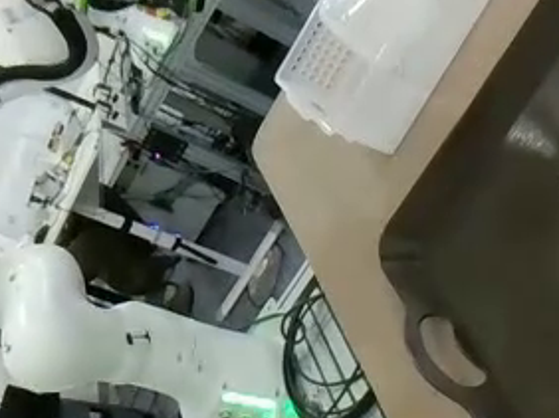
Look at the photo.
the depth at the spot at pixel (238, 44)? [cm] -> Looks like 288.6 centimetres.
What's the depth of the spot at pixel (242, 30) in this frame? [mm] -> Estimated at 2880 millimetres.
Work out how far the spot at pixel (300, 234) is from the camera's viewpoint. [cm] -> Looks like 81.3 centimetres.
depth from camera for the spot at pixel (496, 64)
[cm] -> It's 61.4 centimetres away.
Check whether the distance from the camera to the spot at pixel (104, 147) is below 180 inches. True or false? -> true
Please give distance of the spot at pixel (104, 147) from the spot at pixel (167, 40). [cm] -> Estimated: 64.8 centimetres.
